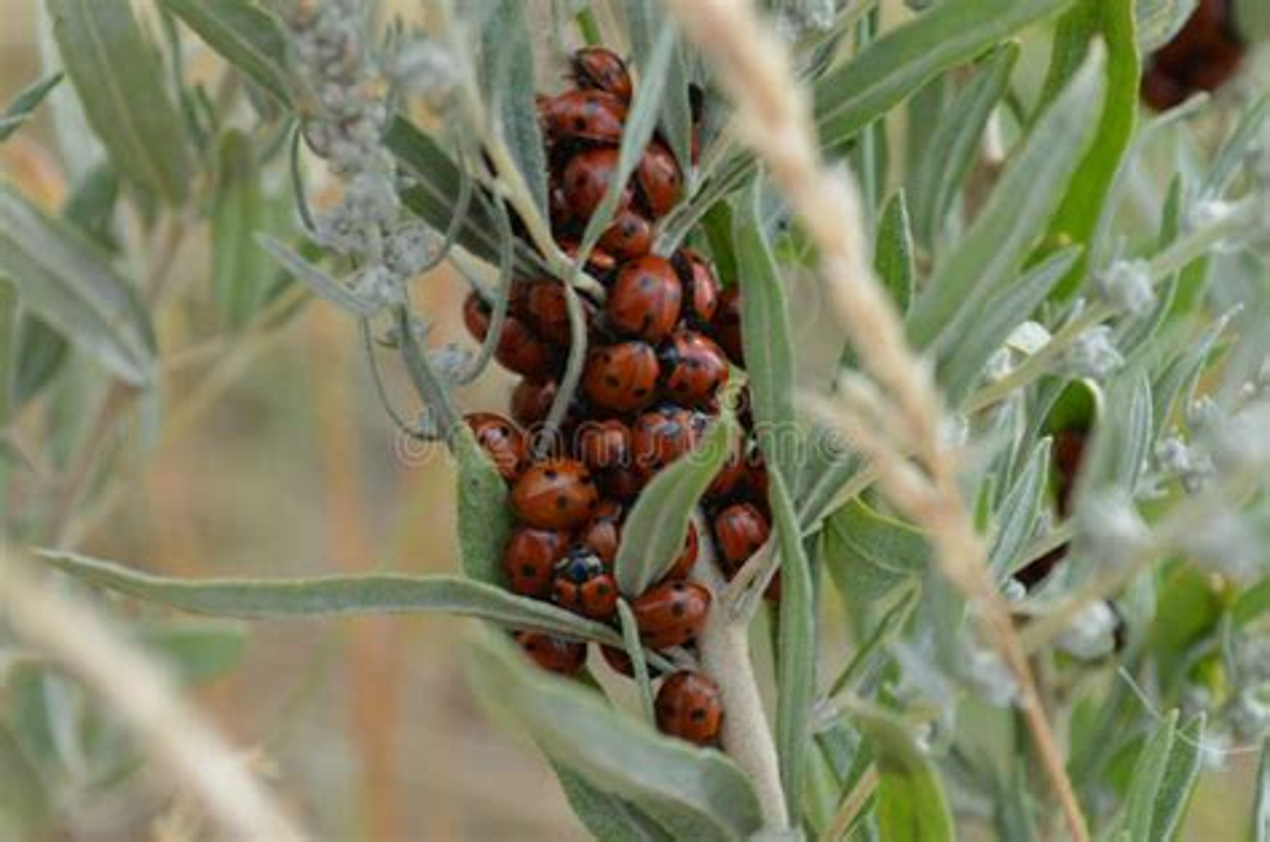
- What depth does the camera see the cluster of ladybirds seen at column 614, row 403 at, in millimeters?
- about 229 mm
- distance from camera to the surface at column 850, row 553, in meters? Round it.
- about 0.24 m
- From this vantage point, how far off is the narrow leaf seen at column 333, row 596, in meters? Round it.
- about 0.22 m
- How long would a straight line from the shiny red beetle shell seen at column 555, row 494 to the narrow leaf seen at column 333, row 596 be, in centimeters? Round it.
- about 2 cm
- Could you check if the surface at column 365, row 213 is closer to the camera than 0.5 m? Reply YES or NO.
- YES
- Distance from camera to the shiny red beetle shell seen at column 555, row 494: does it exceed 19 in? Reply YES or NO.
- NO
